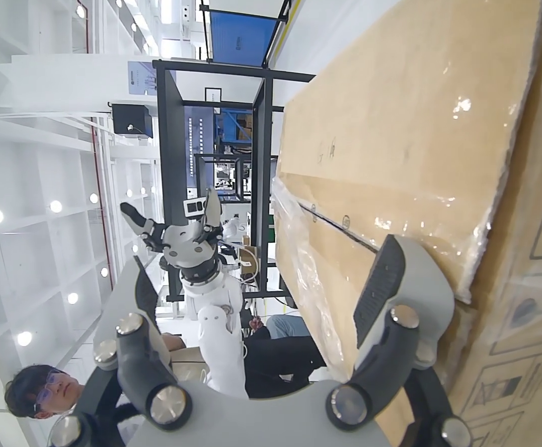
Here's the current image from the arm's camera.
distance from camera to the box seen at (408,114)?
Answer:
roughly 10.3 centimeters
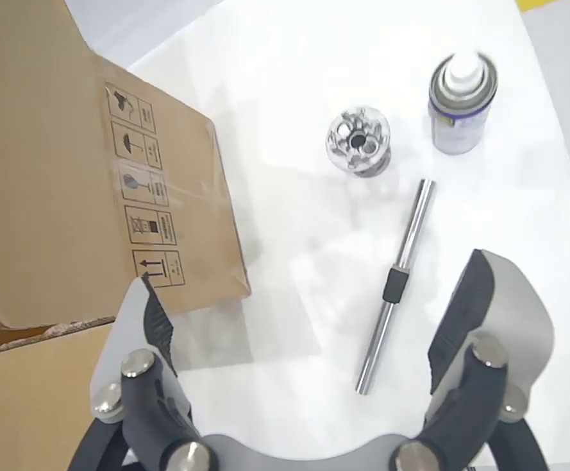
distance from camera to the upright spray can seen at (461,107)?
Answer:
roughly 20.0 centimeters
